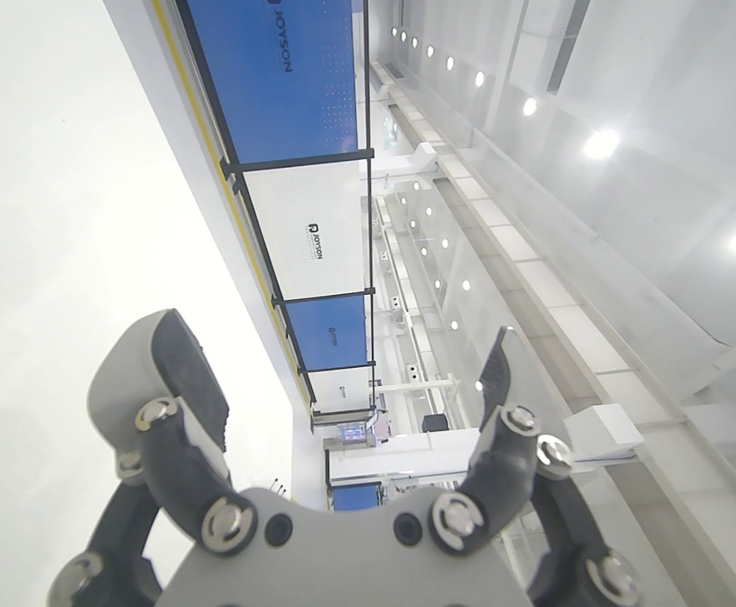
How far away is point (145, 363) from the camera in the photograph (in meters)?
0.08

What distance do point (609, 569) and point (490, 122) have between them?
5.54 m

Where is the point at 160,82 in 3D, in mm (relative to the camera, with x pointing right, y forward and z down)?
(-968, 1367, -1029)

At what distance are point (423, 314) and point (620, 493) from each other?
3.88 metres

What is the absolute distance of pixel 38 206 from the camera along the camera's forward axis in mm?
195

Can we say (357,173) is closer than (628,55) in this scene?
Yes

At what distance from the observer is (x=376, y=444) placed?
437.6 centimetres

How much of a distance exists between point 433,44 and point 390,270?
13.516 ft

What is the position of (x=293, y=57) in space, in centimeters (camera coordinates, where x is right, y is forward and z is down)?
(-41.3, 168.9, -135.4)

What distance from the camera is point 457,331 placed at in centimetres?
566.6

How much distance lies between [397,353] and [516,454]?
5.76 metres

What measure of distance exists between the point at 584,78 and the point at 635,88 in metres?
0.62

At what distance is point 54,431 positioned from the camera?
0.623 feet

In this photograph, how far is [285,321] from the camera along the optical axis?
2.85 m

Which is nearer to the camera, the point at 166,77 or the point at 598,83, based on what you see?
the point at 166,77

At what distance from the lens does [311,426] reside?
13.476 ft

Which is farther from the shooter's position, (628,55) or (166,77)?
(628,55)

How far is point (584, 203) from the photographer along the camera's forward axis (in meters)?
3.38

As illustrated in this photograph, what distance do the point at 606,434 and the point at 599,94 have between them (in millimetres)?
3031

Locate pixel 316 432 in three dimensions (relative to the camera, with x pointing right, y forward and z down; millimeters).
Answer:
(-744, 4321, 1857)

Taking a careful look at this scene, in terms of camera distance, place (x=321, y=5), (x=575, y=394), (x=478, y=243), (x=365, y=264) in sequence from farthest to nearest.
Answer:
(x=478, y=243), (x=575, y=394), (x=365, y=264), (x=321, y=5)

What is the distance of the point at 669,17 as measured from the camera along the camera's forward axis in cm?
229.9

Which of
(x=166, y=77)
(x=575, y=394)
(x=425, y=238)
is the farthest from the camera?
(x=425, y=238)
